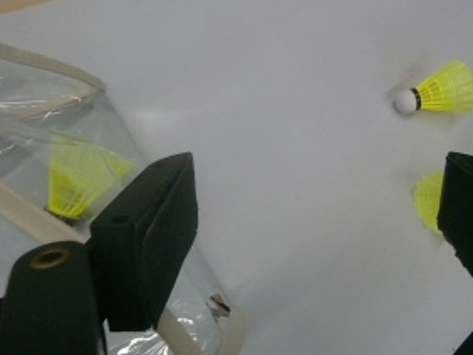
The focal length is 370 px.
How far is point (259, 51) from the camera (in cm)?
39.8
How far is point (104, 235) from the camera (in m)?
0.065
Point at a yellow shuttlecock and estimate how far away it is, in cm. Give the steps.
Pixel: (428, 186)
Endpoints: (426, 226), (428, 174)
Apparent size = √((428 - 426)² + (226 - 174)²) = 52 px
Physical size ≈ 5.5 cm
Depth = focal length · physical size / apparent size = 370 · 5.5 / 52 = 39.1 cm
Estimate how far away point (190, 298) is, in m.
0.300
